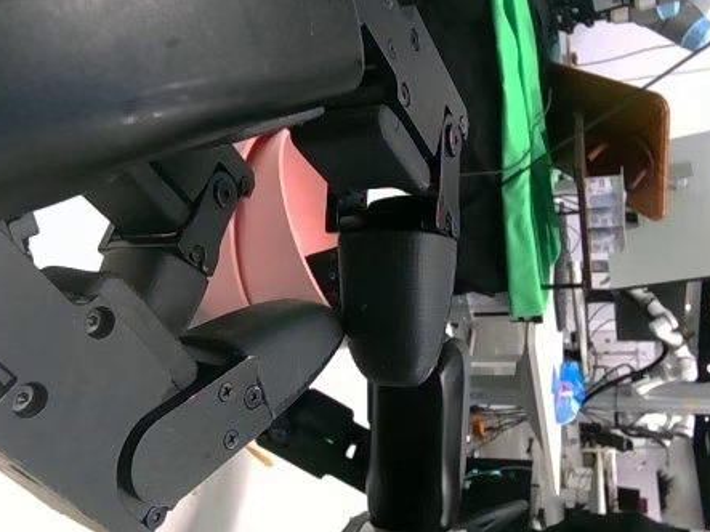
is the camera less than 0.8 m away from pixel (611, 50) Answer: Nope
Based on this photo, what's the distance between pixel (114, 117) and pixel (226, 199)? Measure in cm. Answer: 6.3
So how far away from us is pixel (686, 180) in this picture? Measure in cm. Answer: 160.7
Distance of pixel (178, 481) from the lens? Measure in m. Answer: 0.097
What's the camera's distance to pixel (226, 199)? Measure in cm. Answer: 12.6
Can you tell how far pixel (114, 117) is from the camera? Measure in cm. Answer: 6.4
